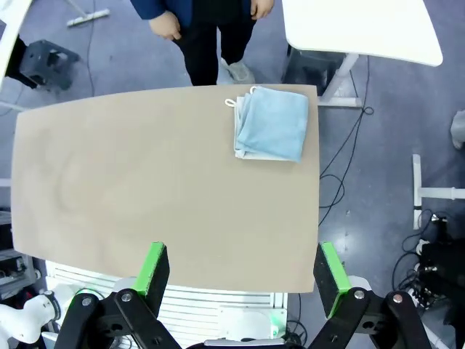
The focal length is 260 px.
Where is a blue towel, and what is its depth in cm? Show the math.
Location: (272, 127)
Edges: (239, 117), (306, 129)
Size in pixels = √((306 - 239)² + (129 - 117)²) = 68 px
Real size ≈ 18.7 cm
Depth = focal length × real size / size in pixels = 260 × 18.7 / 68 = 71.5 cm
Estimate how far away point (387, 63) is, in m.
1.537
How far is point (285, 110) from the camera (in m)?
0.698
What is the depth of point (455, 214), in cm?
142.3
